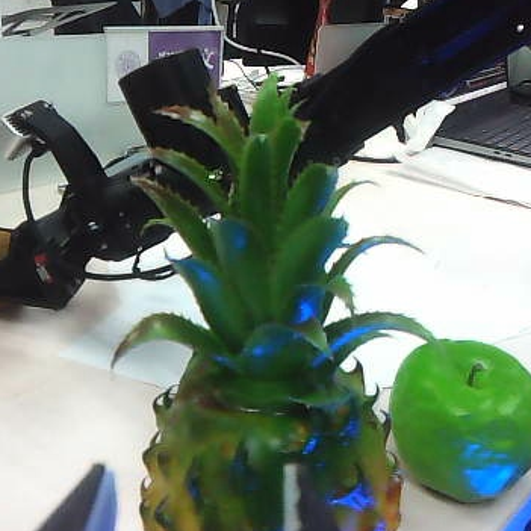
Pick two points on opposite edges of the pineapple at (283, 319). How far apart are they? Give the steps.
True size ~ 8.9 cm
Endpoints: (142, 319), (412, 319)
Size in pixels = 412 - 142 = 270 px
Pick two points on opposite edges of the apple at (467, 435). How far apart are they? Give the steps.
True size ~ 8.0 cm
Endpoints: (467, 341), (467, 501)
Size in pixels = 501 - 341 = 160 px
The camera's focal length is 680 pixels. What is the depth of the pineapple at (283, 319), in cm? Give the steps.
Depth = focal length * true size / size in pixels = 680 * 8.9 / 270 = 22.4 cm
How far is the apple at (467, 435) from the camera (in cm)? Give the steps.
Depth = focal length * true size / size in pixels = 680 * 8.0 / 160 = 34.0 cm
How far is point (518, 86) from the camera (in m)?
1.46
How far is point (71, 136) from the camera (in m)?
0.49
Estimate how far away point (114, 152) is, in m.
0.83
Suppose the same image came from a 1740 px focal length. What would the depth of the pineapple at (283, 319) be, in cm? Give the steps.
Depth = focal length * true size / size in pixels = 1740 * 8.9 / 270 = 57.4 cm
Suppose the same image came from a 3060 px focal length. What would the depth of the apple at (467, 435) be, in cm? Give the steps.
Depth = focal length * true size / size in pixels = 3060 * 8.0 / 160 = 153.0 cm
